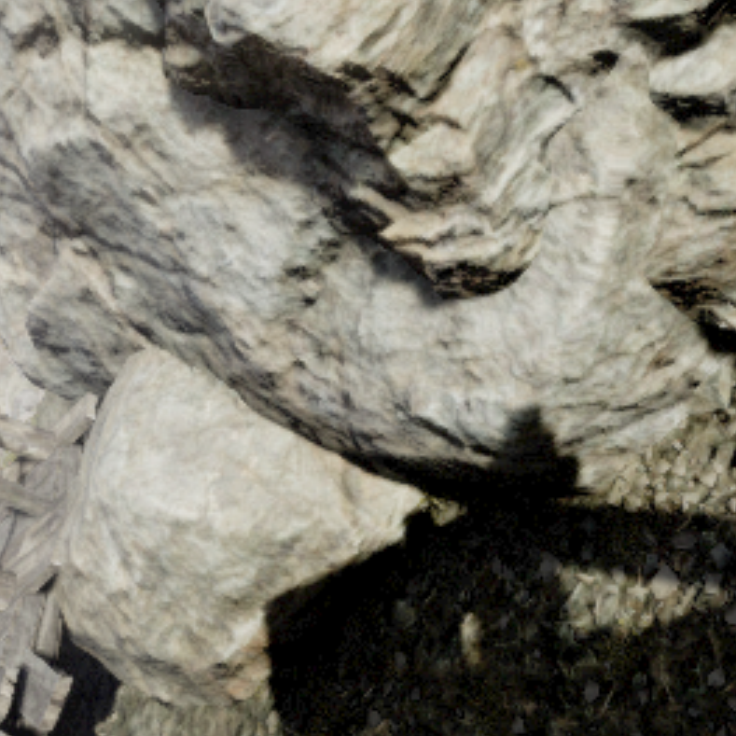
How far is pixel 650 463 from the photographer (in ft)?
21.1

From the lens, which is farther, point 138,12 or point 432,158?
point 138,12

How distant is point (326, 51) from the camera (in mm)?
4956

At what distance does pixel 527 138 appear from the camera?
5.46m

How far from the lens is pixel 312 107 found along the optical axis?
225 inches

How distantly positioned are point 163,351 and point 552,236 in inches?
195

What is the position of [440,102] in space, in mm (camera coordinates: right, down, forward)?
(427, -1631, 5412)

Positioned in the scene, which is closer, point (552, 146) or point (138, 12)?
point (552, 146)

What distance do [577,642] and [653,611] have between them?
0.59 metres

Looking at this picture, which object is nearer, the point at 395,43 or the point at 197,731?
the point at 395,43

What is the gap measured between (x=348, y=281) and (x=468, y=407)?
4.52 feet

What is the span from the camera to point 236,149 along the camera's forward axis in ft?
21.7

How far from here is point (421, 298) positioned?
632cm

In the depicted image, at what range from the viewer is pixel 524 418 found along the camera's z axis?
597cm

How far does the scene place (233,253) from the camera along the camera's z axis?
7.18 m

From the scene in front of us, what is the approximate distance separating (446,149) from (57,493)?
7.39 meters

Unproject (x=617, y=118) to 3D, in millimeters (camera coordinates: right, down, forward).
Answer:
(1440, -1473, 5284)

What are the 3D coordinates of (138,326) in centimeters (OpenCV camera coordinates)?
(-245, -46, 929)

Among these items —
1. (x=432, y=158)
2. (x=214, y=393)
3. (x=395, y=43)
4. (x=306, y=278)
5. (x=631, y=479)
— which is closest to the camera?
(x=395, y=43)

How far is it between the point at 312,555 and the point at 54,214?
175 inches

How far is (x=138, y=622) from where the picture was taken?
850cm

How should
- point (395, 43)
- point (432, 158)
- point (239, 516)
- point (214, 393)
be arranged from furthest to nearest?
1. point (214, 393)
2. point (239, 516)
3. point (432, 158)
4. point (395, 43)

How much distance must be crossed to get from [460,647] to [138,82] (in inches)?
198
